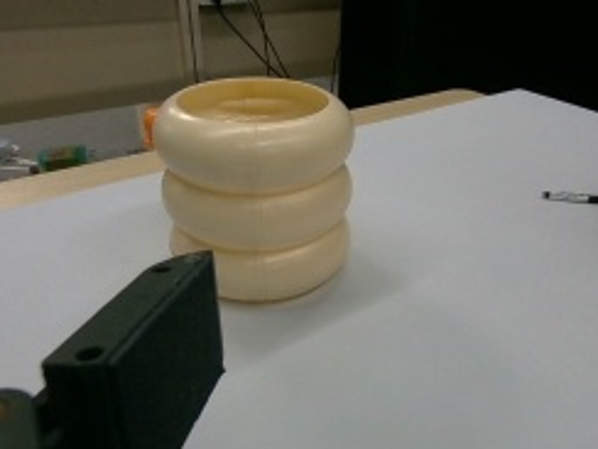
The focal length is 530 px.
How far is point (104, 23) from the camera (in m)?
1.493
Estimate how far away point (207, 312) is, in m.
0.093
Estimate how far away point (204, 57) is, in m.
1.701
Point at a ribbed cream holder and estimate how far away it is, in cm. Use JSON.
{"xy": [251, 133], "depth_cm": 24.1}
